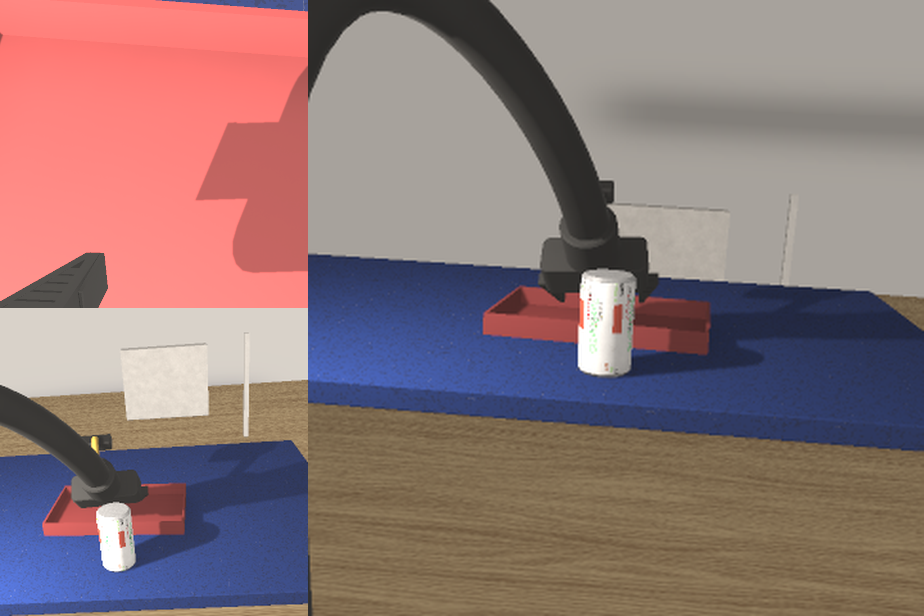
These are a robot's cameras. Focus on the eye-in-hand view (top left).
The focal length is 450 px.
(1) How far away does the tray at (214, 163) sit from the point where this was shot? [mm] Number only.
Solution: 207
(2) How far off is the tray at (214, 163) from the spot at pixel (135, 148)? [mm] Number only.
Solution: 38
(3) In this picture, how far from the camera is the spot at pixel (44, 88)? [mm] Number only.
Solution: 234
